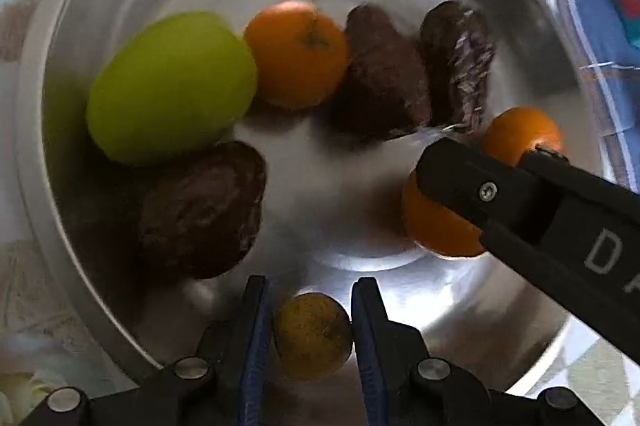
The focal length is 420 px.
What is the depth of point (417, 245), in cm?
15.9
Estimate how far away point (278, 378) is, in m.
0.12
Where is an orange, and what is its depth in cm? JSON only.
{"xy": [301, 53], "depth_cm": 12.2}
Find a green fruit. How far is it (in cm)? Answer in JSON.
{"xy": [182, 81], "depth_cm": 10.0}
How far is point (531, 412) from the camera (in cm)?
6.6
